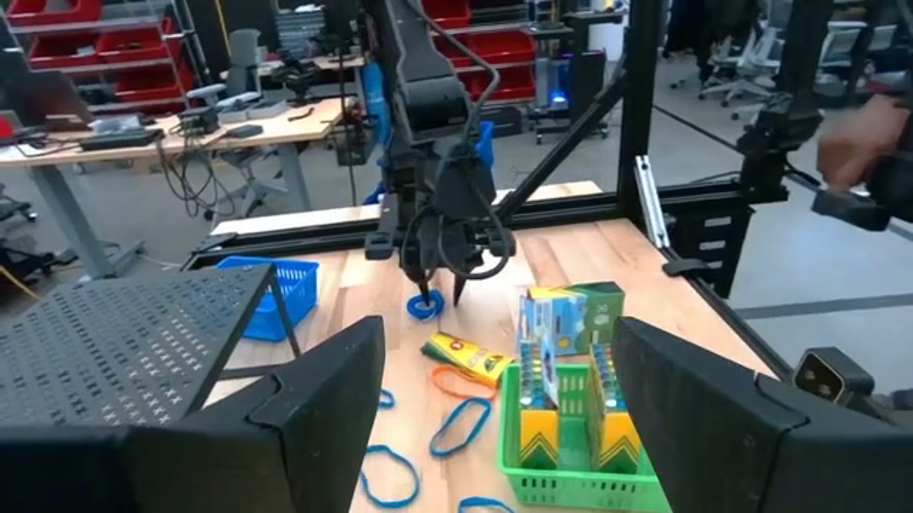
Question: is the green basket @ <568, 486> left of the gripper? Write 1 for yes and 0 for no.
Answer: 0

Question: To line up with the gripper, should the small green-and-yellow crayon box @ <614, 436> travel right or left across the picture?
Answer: left

